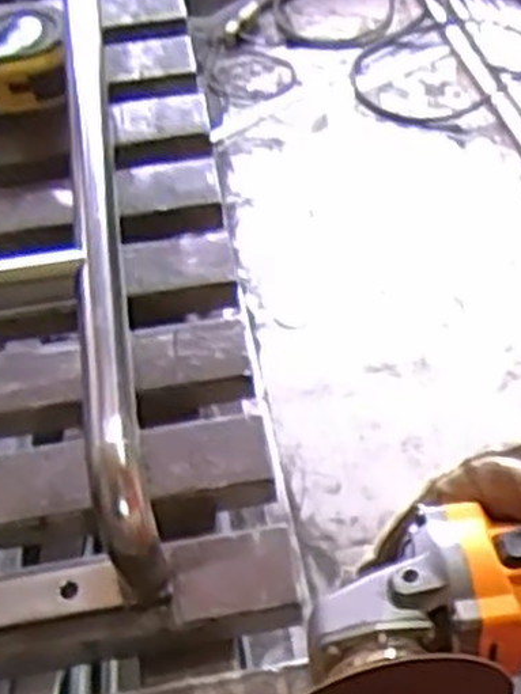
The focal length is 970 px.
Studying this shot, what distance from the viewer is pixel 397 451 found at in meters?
1.496

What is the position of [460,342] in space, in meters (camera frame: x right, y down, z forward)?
(0.337, -0.007, 1.629)

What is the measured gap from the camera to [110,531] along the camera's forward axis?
45.1cm

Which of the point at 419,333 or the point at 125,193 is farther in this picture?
the point at 419,333

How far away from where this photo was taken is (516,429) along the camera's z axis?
1.518m

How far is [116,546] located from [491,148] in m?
1.644

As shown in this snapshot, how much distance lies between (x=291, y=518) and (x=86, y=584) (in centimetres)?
95.6

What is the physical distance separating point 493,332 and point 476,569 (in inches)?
51.41

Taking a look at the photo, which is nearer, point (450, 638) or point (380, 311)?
point (450, 638)

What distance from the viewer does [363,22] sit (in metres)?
2.204

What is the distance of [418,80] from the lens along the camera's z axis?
2093mm

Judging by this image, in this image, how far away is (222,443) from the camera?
538mm

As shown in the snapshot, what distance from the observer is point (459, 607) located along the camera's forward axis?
1.191ft

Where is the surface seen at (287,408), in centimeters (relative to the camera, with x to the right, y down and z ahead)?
(4.4, 9.8, 155.0)

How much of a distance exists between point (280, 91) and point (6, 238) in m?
1.525

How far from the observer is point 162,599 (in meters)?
0.472

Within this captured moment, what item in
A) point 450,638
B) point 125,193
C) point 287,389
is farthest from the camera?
point 287,389

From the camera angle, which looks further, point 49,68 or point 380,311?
point 380,311

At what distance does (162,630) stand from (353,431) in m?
1.077

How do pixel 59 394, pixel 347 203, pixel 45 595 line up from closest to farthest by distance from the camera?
pixel 45 595, pixel 59 394, pixel 347 203

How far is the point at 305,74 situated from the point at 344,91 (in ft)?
0.351

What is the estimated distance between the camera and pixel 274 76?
2117 millimetres

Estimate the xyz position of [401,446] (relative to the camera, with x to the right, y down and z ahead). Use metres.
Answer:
(0.221, 0.155, 1.502)
